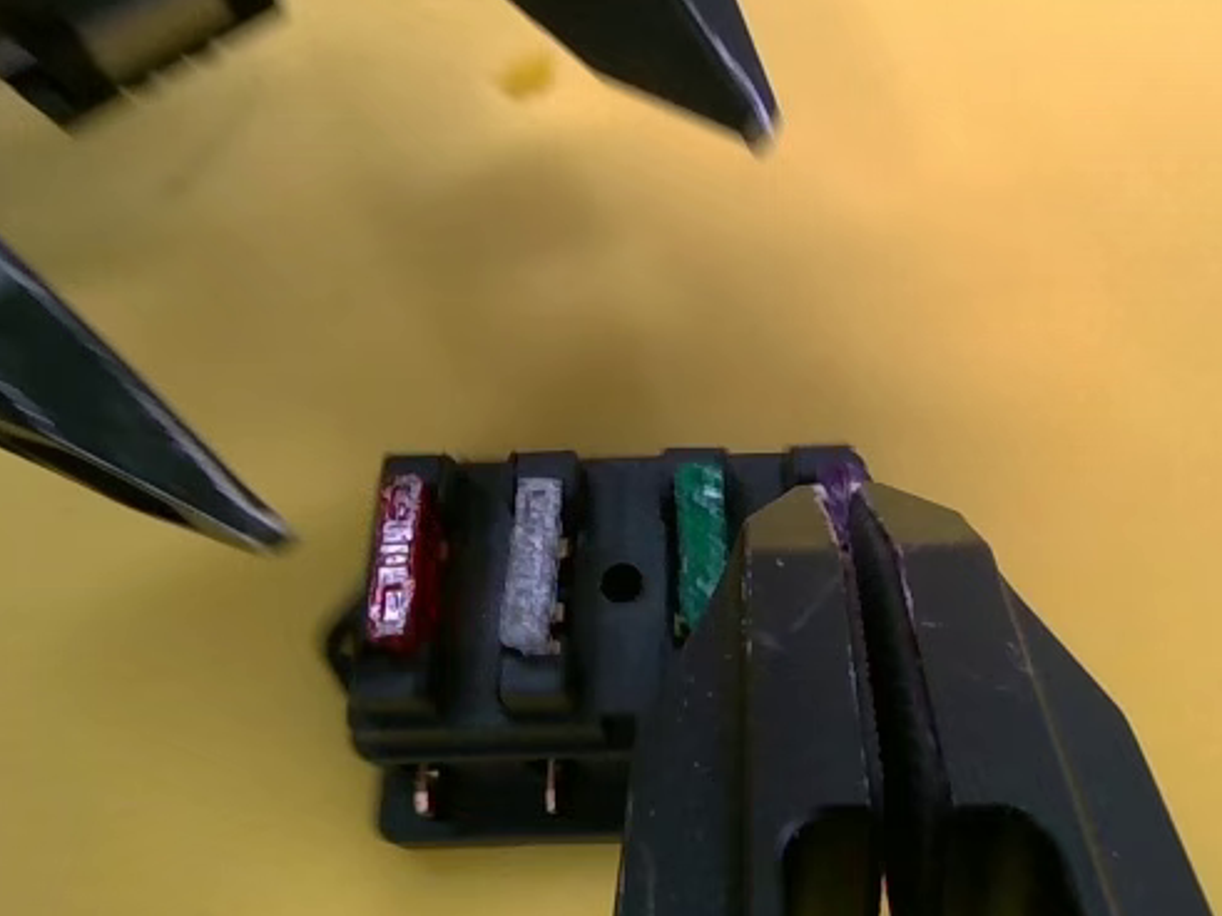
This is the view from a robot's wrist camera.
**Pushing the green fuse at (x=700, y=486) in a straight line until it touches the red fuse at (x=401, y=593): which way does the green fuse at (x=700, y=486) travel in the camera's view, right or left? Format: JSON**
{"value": "left"}

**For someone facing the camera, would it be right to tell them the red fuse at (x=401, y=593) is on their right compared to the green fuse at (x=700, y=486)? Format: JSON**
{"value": "yes"}

